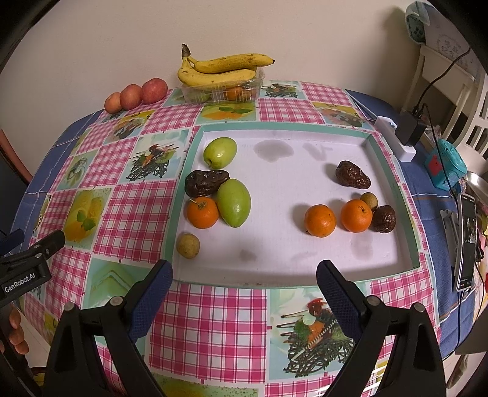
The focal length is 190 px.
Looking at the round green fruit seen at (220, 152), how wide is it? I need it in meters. 0.048 meters.
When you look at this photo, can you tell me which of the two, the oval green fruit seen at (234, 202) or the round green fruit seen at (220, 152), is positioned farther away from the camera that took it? The round green fruit.
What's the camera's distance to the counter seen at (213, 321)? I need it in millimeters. 162 millimeters.
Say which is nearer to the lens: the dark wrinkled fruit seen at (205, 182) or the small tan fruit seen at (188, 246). The small tan fruit.
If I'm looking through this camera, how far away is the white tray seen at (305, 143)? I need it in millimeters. 274 millimeters.
